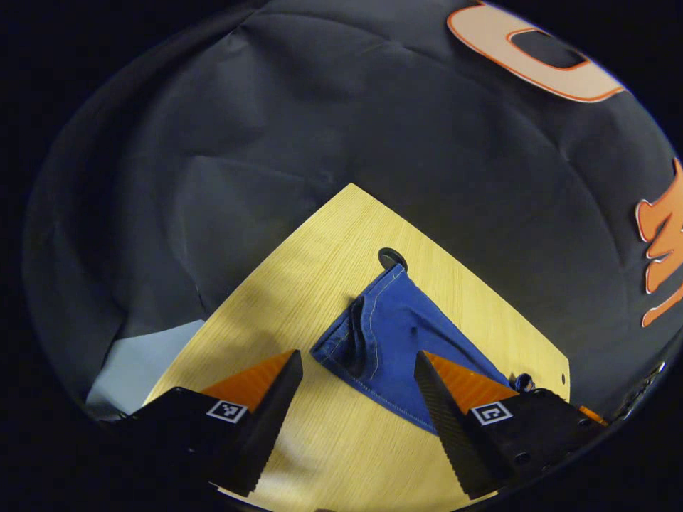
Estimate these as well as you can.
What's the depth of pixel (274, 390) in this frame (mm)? 93 millimetres
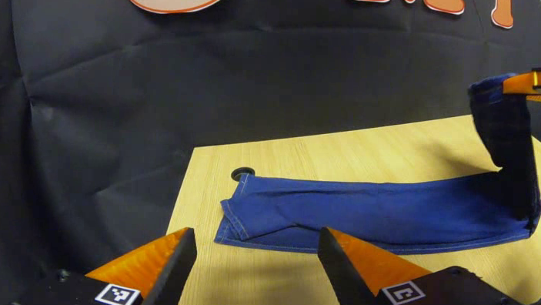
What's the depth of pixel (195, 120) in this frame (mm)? 618 millimetres
